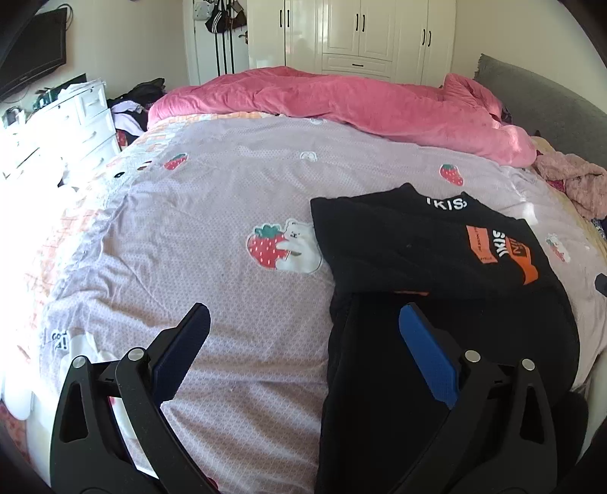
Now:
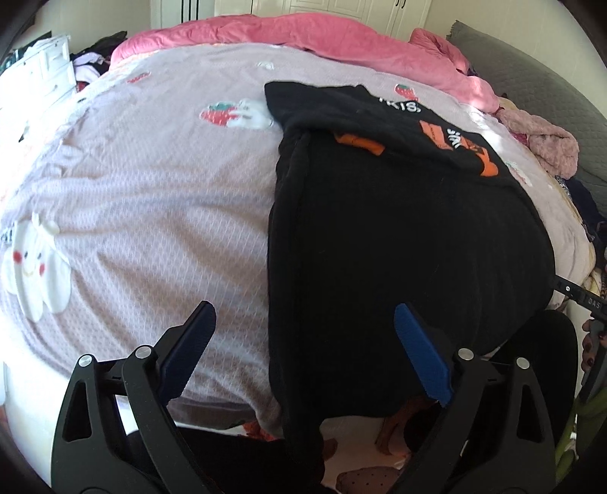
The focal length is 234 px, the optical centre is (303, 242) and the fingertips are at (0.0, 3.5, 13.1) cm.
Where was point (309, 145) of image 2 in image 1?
[358, 312]
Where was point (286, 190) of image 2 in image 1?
[338, 389]
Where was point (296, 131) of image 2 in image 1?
[347, 296]
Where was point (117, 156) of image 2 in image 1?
[167, 293]
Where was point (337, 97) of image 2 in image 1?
[386, 222]
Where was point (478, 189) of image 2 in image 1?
[517, 301]
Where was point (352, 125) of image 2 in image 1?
[402, 282]
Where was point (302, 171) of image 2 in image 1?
[353, 359]
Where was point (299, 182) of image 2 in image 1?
[350, 373]
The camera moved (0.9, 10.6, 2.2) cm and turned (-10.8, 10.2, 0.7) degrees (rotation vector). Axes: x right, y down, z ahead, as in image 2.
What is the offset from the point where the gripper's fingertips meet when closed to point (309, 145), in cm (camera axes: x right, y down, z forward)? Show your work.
Same point in image 1: (358, 312)
Lens distortion: too large to triangulate
Depth: about 18.6 cm
Right of the camera: about 0.5 cm
Down from the camera: about -8.2 cm
From the fingertips = (right, down, depth) - fingertips = (0.5, -8.2, 18.6) - (0.0, 3.5, 13.1) = (0.5, -11.7, 5.5) cm
Between the fingers? no
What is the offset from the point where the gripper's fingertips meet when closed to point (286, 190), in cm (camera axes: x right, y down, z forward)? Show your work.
Same point in image 1: (338, 389)
Lens distortion: too large to triangulate
Depth: about 13.8 cm
Right of the camera = (x - centre x) * depth / focal length = (286 - 303) * 13.8 / 234 = -1.0 cm
Down from the camera = (y - centre y) * depth / focal length = (190 - 242) * 13.8 / 234 = -3.1 cm
From the fingertips = (right, down, depth) - fingertips = (-1.0, -3.1, 13.8) - (0.0, 3.5, 13.1) = (-1.0, -6.6, 0.7) cm
Between the fingers? no
